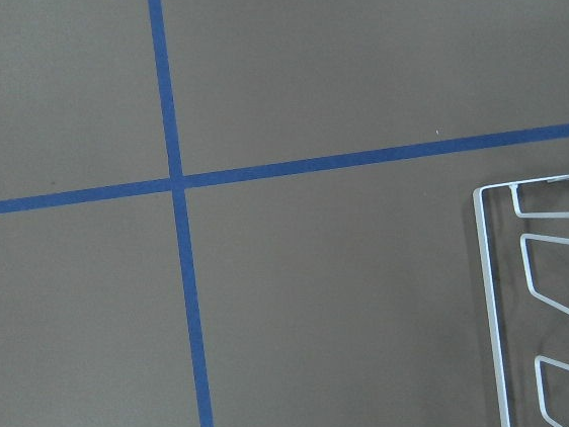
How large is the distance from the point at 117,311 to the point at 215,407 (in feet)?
0.330

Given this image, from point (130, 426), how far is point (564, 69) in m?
0.415

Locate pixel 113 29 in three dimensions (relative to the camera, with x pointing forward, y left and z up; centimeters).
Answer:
(34.0, 12.2, 13.2)

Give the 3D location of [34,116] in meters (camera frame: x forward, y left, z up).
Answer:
(0.342, 0.179, 0.069)

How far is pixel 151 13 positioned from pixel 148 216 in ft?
0.478

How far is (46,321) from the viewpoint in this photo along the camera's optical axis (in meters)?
0.346

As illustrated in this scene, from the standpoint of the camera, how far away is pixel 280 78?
13.45 inches

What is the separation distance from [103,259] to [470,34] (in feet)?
1.029

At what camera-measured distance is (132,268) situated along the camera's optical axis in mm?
345

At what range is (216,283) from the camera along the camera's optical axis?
345 mm

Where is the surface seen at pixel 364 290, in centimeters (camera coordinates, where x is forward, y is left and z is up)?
(34.5, -5.9, -5.7)

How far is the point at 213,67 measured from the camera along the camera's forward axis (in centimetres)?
34.1

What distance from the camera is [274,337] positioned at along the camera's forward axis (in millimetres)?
346

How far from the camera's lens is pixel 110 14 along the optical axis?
1.116 feet

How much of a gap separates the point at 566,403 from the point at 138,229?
0.346 metres

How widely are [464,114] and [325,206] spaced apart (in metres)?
0.122

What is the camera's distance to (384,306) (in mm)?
346

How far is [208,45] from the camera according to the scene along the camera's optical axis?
0.341 metres
